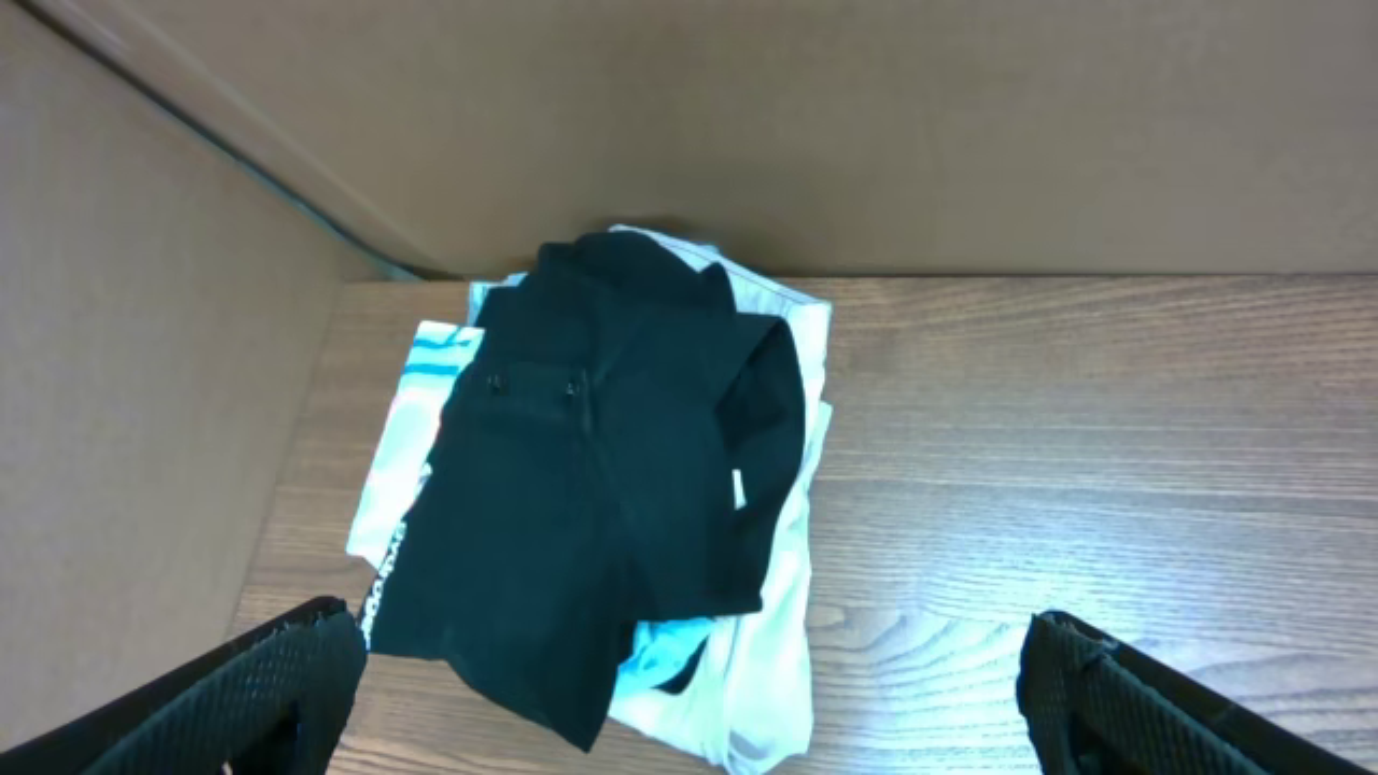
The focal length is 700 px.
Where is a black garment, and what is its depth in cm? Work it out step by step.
Pixel: (629, 390)
Opposite edges: (522, 713), (693, 271)
Size in pixels = √((693 - 522)² + (713 - 271)²) = 474 px
Real size ≈ 25.5 cm
Distance = focal length · real size / size in pixels = 700 · 25.5 / 474 = 37.7 cm
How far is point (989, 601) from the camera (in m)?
0.45
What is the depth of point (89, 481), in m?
0.44
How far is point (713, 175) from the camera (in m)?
0.45
